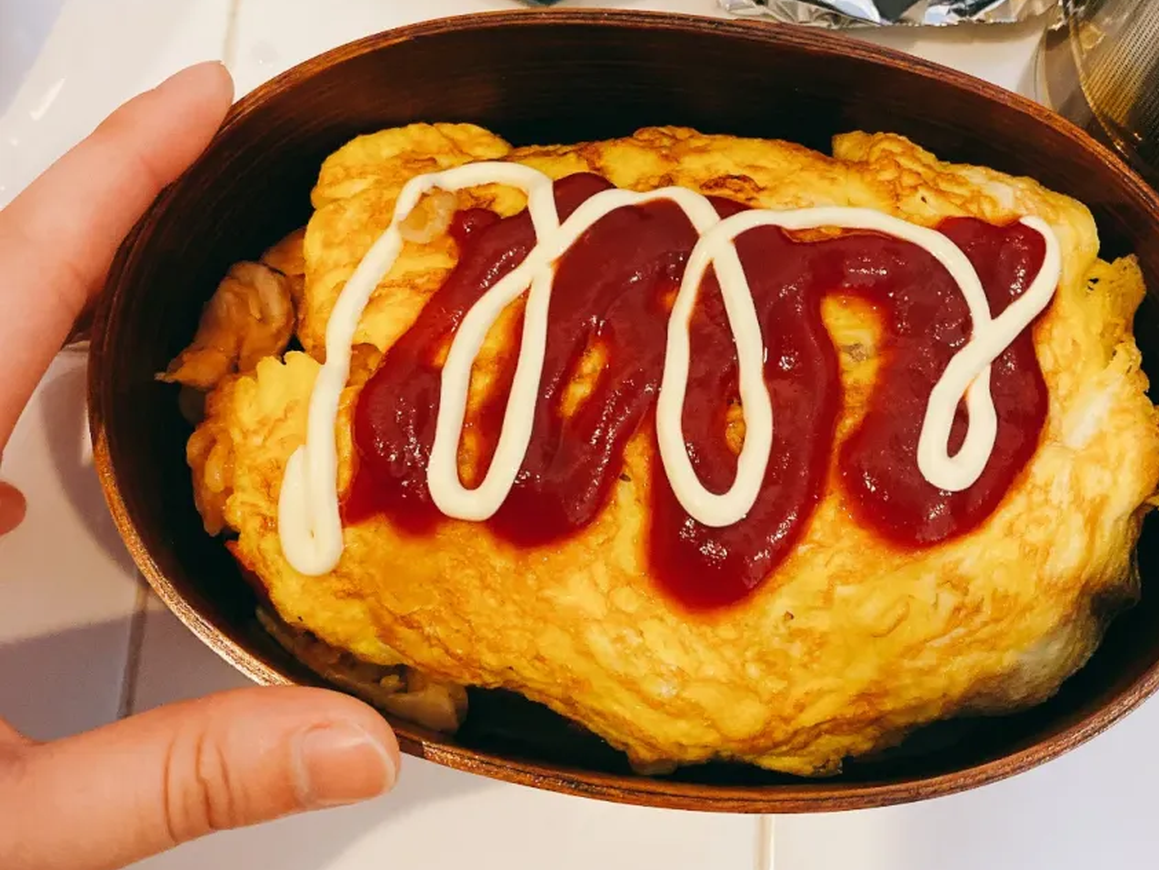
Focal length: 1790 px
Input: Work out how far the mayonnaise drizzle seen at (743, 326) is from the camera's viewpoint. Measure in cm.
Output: 25.8 cm
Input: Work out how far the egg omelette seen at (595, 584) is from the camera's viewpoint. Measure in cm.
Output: 26.0 cm
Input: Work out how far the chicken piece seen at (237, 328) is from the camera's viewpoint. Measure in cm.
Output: 28.7 cm
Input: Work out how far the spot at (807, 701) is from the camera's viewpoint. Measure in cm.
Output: 26.2 cm
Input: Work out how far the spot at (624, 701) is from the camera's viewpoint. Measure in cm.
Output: 26.2 cm
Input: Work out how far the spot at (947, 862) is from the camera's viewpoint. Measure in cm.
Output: 29.9 cm
